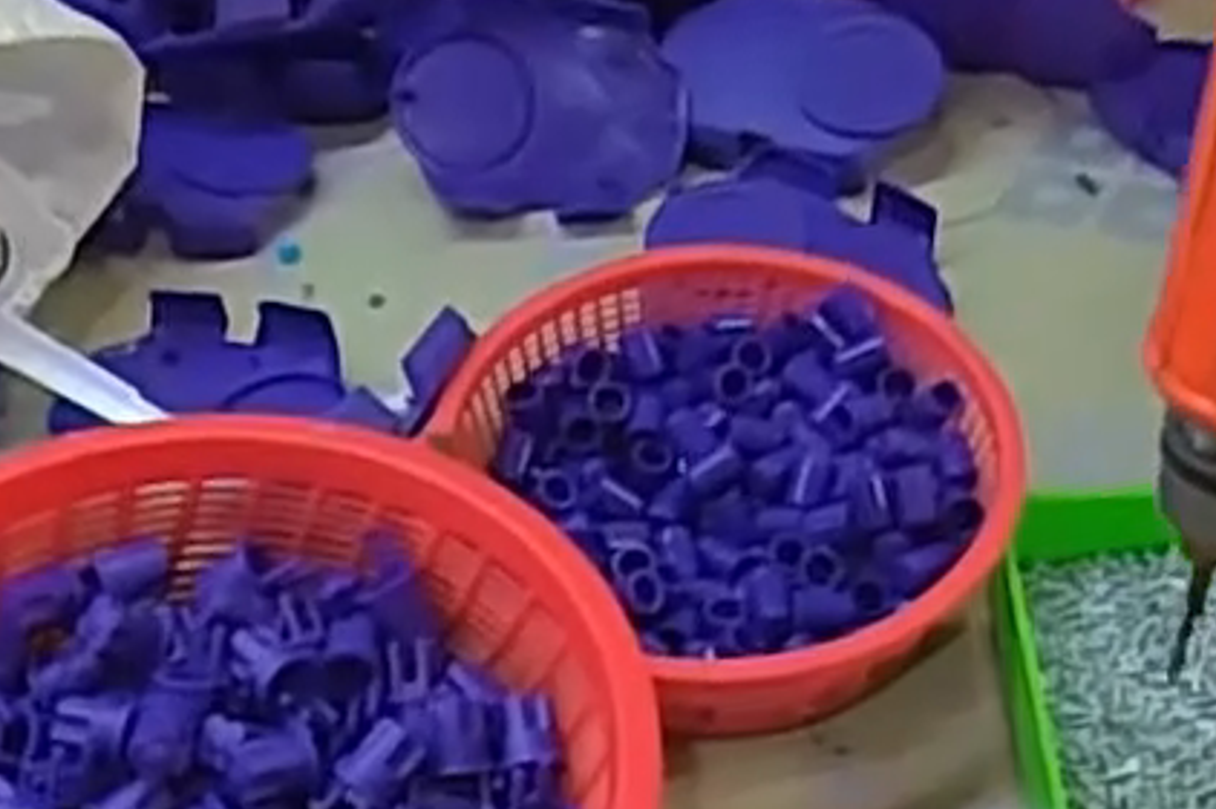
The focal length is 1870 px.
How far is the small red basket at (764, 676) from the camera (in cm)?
45.7
